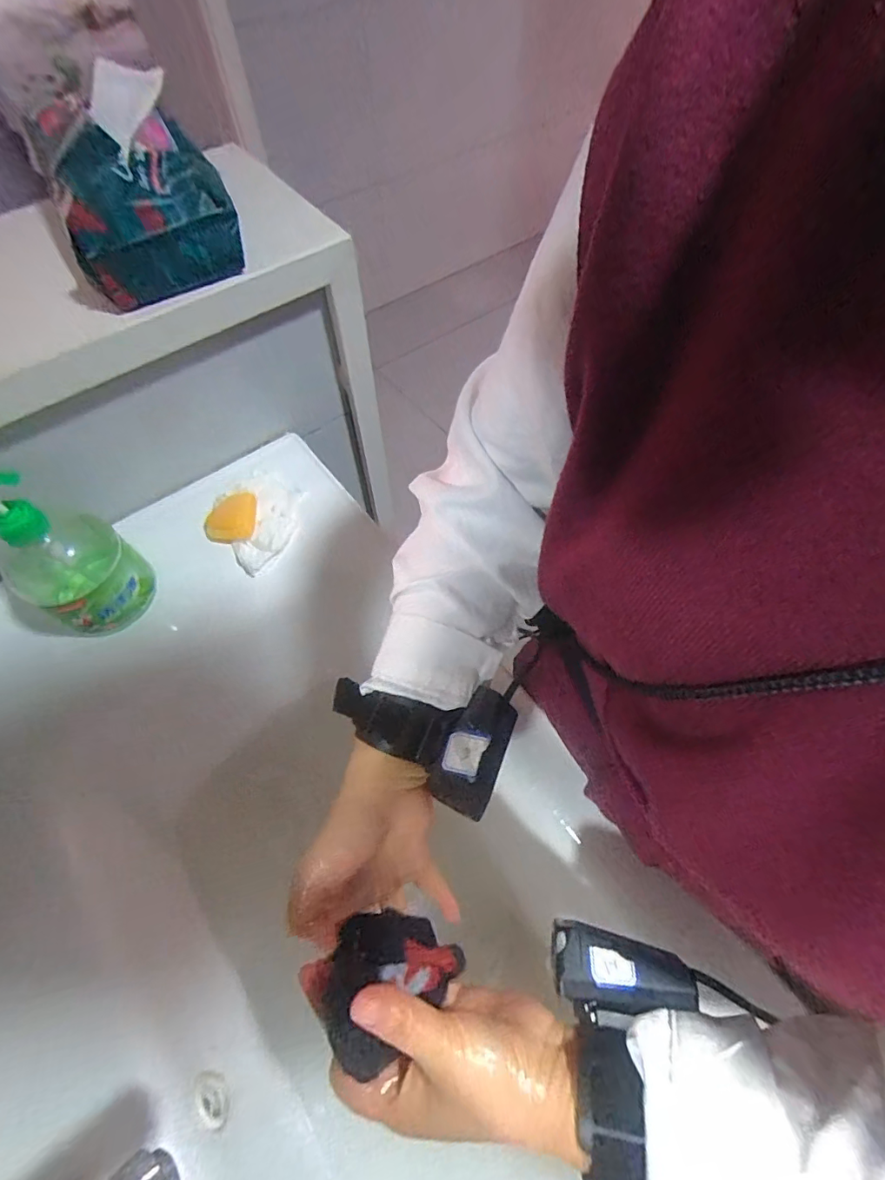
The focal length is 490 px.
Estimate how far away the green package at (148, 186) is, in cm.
38.2
